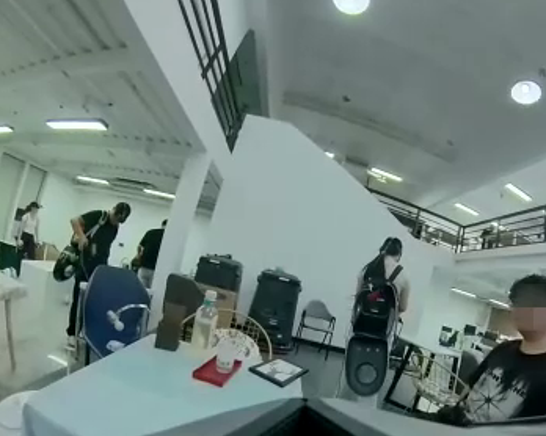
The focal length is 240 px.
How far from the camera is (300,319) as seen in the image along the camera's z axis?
3.31m

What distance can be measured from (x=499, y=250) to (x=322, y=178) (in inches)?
156.97

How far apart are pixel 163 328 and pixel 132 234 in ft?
18.97

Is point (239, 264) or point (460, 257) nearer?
point (239, 264)

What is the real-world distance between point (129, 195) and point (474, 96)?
8.15 m

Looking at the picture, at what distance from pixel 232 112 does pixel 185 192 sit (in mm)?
1845

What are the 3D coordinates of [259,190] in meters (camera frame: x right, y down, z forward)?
(-0.215, -0.445, 3.912)

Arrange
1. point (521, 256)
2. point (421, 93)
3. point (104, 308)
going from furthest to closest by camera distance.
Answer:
point (421, 93) > point (521, 256) > point (104, 308)

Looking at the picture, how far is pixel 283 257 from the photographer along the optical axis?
3.60 m

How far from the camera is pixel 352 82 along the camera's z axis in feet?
16.91

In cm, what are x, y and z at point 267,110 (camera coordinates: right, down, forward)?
(-15.9, -258.9, 574.3)

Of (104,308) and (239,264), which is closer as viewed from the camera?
(104,308)

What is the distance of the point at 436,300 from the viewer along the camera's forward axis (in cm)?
492.3

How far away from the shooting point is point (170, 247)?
2.86 m

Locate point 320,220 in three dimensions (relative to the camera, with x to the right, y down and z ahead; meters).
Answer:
(0.758, 0.023, 3.767)

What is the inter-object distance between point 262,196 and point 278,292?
5.394ft

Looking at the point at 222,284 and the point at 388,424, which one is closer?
the point at 388,424

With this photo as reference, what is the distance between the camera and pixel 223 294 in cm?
266.7

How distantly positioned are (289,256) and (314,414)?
357.7 cm

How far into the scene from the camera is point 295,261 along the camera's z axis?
3591 mm

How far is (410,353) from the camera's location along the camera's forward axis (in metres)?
1.77

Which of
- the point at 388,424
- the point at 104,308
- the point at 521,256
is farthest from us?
the point at 521,256

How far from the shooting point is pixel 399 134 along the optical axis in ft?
20.44
